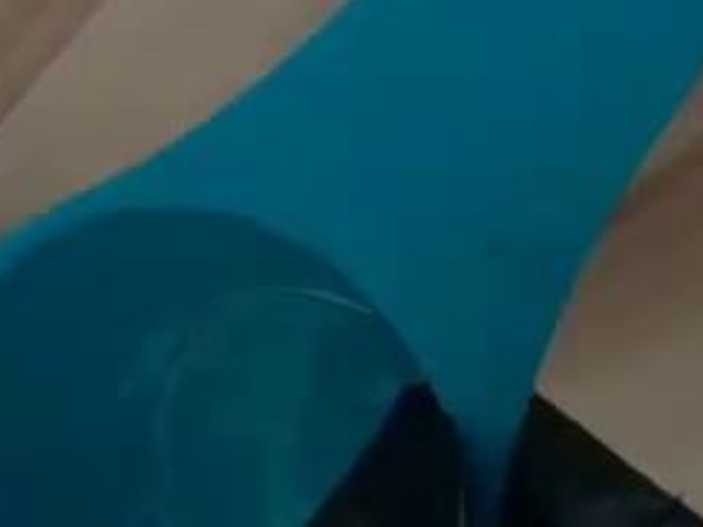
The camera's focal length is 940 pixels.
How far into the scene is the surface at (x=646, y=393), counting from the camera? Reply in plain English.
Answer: Along the camera's viewing axis, the surface at (x=646, y=393) is 163 mm out.
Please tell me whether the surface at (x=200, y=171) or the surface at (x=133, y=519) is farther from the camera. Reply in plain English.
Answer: Comparing the surface at (x=133, y=519) and the surface at (x=200, y=171), the more distant object is the surface at (x=133, y=519).
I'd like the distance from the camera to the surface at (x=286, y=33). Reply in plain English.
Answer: From where the picture was taken, the surface at (x=286, y=33) is about 183 mm away.
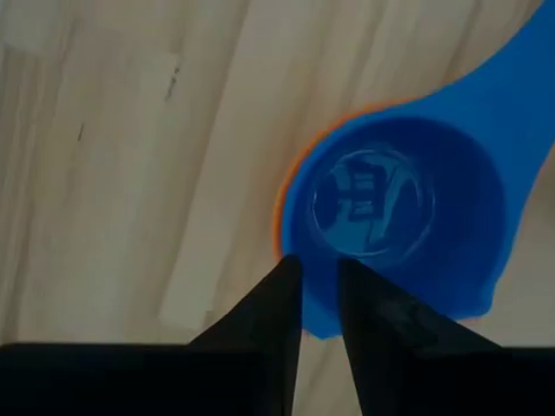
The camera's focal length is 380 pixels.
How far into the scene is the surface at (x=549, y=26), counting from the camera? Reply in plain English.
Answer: Along the camera's viewing axis, the surface at (x=549, y=26) is 162 mm out.
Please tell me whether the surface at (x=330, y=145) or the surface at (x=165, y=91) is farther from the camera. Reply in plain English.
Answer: Comparing the surface at (x=165, y=91) and the surface at (x=330, y=145), the more distant object is the surface at (x=165, y=91).
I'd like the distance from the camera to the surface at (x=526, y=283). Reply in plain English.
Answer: From where the picture was taken, the surface at (x=526, y=283) is about 189 mm away.
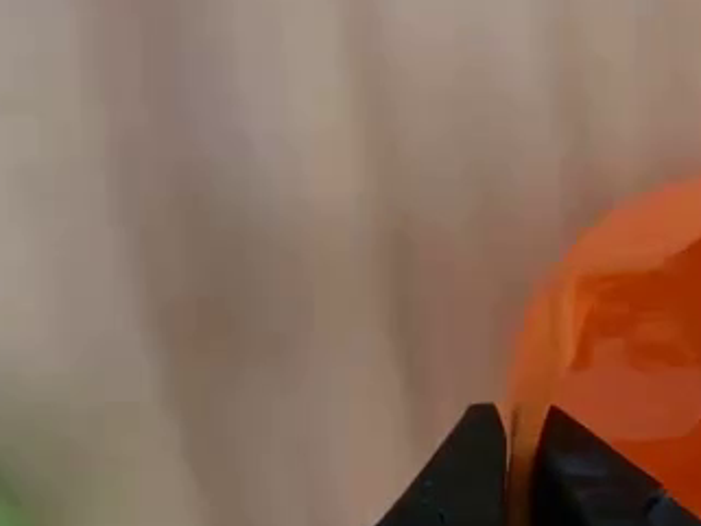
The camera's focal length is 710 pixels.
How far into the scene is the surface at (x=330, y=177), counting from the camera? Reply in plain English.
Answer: Along the camera's viewing axis, the surface at (x=330, y=177) is 133 mm out.
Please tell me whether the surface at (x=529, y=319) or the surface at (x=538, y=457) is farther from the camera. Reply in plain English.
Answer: Comparing the surface at (x=538, y=457) and the surface at (x=529, y=319), the more distant object is the surface at (x=529, y=319).
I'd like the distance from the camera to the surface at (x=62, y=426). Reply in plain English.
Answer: From where the picture was taken, the surface at (x=62, y=426) is about 151 mm away.
